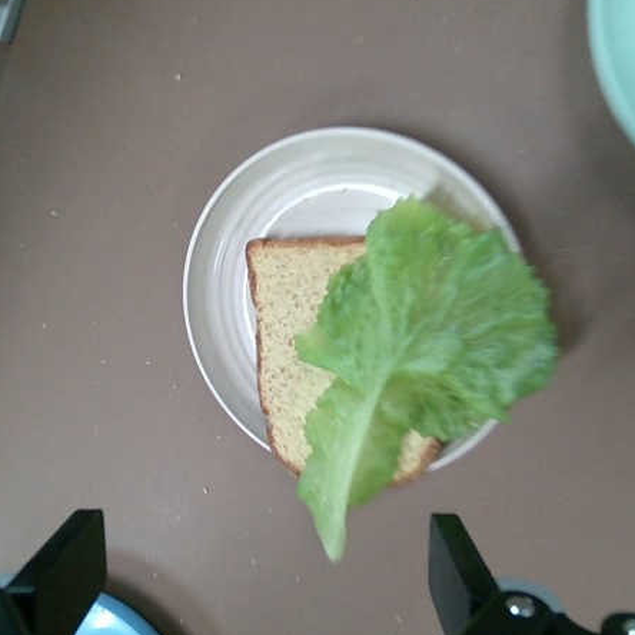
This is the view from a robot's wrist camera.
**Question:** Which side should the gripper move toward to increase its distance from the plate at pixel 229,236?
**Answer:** right

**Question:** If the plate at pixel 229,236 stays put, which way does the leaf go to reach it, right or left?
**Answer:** left

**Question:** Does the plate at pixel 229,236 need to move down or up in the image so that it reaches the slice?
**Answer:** down

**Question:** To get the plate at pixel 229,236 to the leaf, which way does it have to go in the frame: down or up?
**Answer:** down

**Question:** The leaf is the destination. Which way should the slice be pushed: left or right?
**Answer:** right

